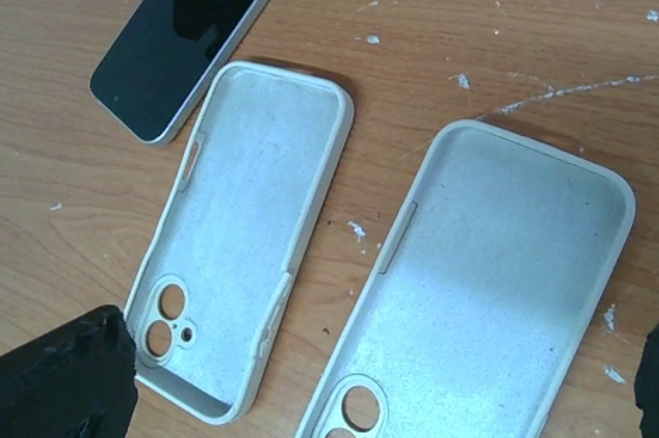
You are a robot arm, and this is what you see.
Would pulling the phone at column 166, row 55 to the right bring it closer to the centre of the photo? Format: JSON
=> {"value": "yes"}
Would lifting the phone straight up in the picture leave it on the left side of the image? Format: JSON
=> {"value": "yes"}
